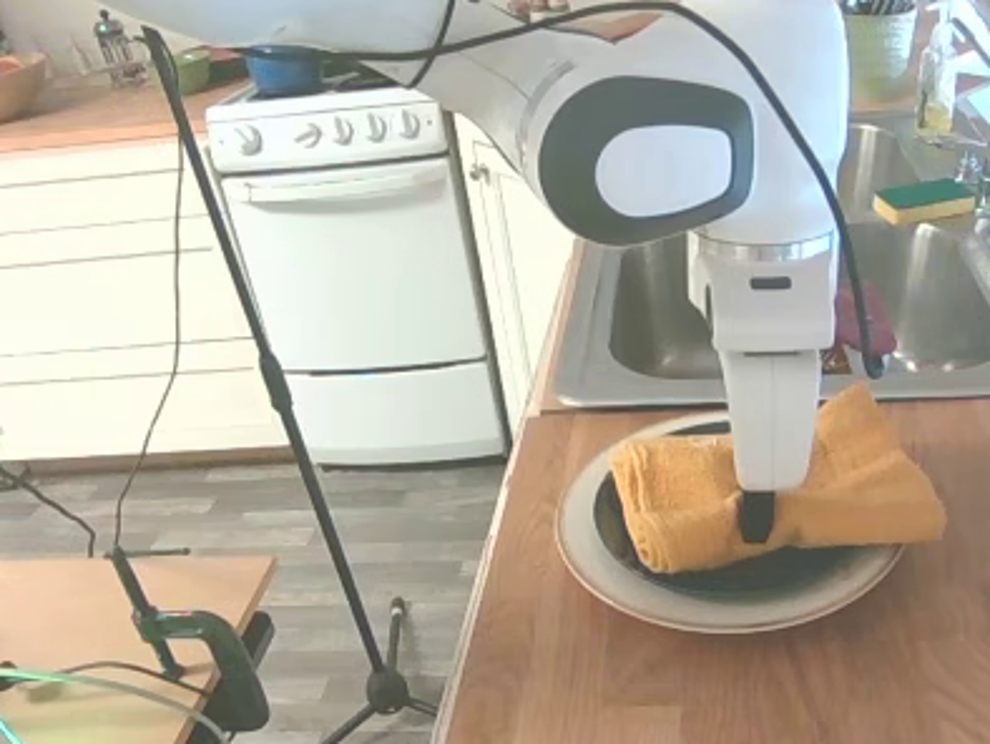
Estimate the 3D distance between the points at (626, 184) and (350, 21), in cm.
17.3
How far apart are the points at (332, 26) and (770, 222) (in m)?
0.249
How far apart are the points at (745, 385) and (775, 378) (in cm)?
1.6
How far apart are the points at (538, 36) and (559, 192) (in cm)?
13.3
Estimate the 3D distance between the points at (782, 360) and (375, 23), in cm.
28.1
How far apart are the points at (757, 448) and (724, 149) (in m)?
0.157
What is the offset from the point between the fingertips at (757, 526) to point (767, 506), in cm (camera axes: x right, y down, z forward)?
0.3, -1.6, -2.2
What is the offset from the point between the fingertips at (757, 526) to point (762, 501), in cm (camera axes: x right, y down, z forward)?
-0.1, -2.0, -2.5
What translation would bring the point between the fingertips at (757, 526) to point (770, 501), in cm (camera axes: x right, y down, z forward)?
0.4, -2.0, -2.5
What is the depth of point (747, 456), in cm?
53.0
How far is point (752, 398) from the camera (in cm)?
51.8
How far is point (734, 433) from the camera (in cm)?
52.6
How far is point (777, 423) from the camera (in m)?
0.521
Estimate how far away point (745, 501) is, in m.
0.647
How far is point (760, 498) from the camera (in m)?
0.645
